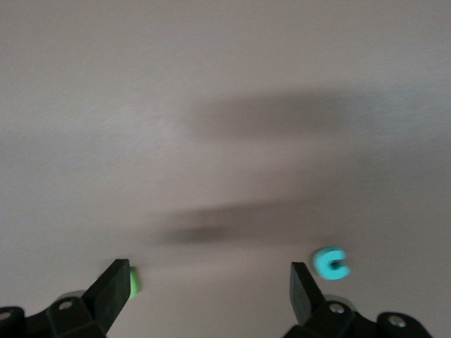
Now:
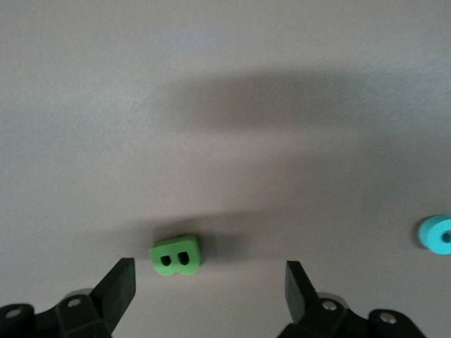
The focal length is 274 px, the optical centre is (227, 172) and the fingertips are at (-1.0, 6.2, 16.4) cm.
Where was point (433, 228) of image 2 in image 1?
[323, 257]
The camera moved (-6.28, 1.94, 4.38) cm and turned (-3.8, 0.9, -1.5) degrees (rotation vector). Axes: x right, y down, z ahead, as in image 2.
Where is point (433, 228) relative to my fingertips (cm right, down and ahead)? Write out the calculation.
In image 1: (323, 257)
Lens distortion: small
With the camera's turn undone = (323, 257) rotated by (3.8, -0.9, 1.5) degrees = (315, 239)
Parallax in x = 315 − 433 = -118 px
Pixels from centre = 315 − 227 = 88 px
Depth = (focal length × move right − pixels from centre × move ahead) / parallax = (274 × (-6.28) − 88 × 4.38) / (-118) = (-1720.72 − 385.44) / (-118) = -2106.16 / (-118) = 17.8 cm
Right of the camera = (x − centre x) × depth / focal length = (433 − 227) × 17.8 / 274 = 13.4 cm
Down from the camera = (y − centre y) × depth / focal length = (228 − 172) × 17.8 / 274 = 3.6 cm
From the fingertips = (right, down, depth) − fingertips = (13.4, 3.6, 17.8) − (-1.0, 6.2, 16.4) = (14.4, -2.6, 1.4) cm
Would closing now pinch that exact spot? no
